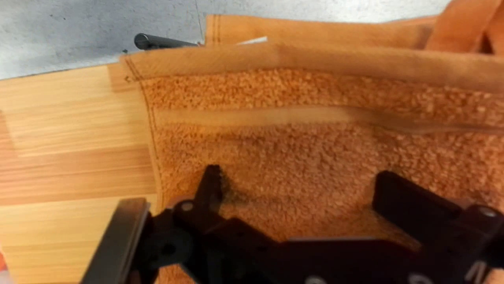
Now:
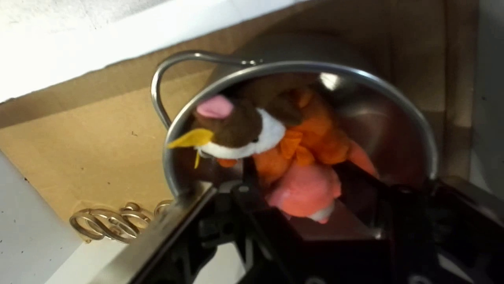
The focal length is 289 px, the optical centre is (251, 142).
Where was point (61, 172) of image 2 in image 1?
out of view
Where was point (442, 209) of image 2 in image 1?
on the gripper
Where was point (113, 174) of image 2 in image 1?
out of view
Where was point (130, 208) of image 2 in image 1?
out of view
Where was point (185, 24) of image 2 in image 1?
out of view
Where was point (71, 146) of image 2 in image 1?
out of view
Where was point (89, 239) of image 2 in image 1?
out of view
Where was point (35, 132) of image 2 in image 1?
out of view
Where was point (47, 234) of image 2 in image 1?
out of view
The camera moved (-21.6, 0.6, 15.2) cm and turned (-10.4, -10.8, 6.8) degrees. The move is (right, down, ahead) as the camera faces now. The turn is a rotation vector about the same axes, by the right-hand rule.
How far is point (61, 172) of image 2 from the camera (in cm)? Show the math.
Same point in image 1: out of view, so can't triangulate
Depth ≈ 24.1 cm
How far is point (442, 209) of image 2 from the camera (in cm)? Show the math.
Same point in image 1: it moves with the camera, so can't triangulate
Depth ≈ 10.9 cm
